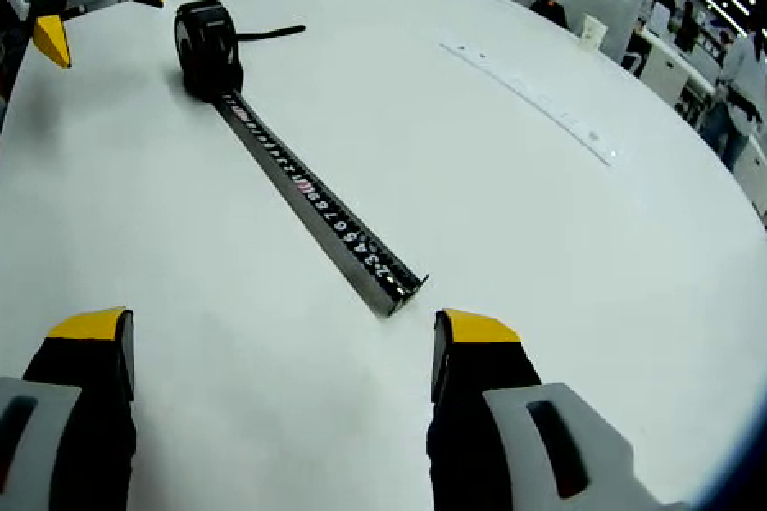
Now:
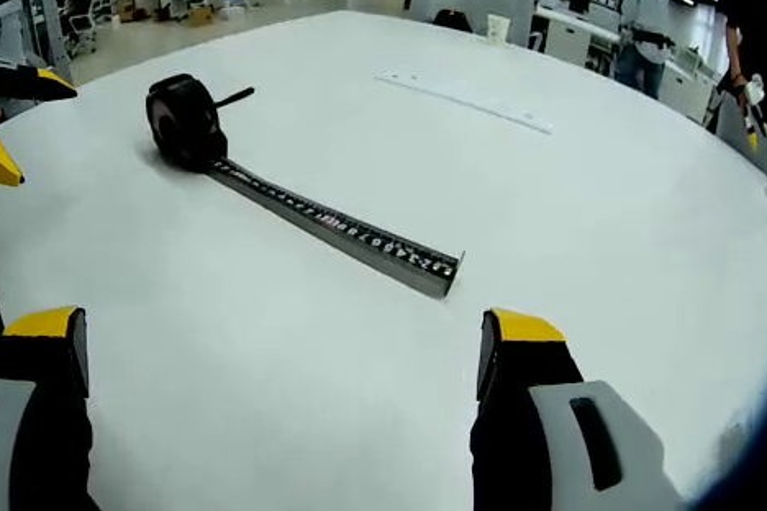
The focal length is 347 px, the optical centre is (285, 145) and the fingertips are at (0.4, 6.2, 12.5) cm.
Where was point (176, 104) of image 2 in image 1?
[195, 28]
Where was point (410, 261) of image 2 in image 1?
[366, 261]
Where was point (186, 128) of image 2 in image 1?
[199, 54]
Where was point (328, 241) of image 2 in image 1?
[296, 208]
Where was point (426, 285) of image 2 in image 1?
[373, 296]
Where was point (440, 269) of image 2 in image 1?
[393, 283]
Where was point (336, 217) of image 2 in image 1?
[314, 183]
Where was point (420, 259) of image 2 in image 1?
[378, 263]
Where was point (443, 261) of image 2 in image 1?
[401, 276]
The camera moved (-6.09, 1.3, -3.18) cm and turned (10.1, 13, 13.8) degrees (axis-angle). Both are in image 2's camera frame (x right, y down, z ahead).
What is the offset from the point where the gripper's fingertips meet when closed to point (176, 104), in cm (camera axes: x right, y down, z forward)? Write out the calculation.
In image 1: (195, 28)
Lens distortion: small
With the camera's turn undone = (195, 28) rotated by (-10.1, -13, -13.8) degrees = (90, 120)
Shift in x = 90 - 176 = -86 px
Pixels from centre = 90 - 285 = -195 px
Depth = (focal length * move right - pixels from centre * move ahead) / shift = (347 * (-6.09) - (-195) * (-3.18)) / (-86) = (-2113.23 - 620.1) / (-86) = -2733.33 / (-86) = 31.8 cm
Right of the camera: about -10.4 cm
Down from the camera: about -3.9 cm
Offset = (right, down, depth) - fingertips = (-10.4, -3.9, 31.8) - (0.4, 6.2, 12.5) = (-10.8, -10.1, 19.3) cm
Between the fingers? no
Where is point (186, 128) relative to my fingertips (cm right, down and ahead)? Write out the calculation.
In image 1: (199, 54)
Lens distortion: small
With the camera's turn undone = (199, 54) rotated by (-10.1, -13, -13.8) degrees = (99, 146)
Shift in x = 99 - 186 = -87 px
Pixels from centre = 99 - 285 = -186 px
Depth = (focal length * move right - pixels from centre * move ahead) / shift = (347 * (-6.09) - (-186) * (-3.18)) / (-87) = (-2113.23 - 591.48) / (-87) = -2704.71 / (-87) = 31.1 cm
Right of the camera: about -9.2 cm
Down from the camera: about -1.5 cm
Offset = (right, down, depth) - fingertips = (-9.2, -1.5, 31.1) - (0.4, 6.2, 12.5) = (-9.6, -7.7, 18.6) cm
Between the fingers? no
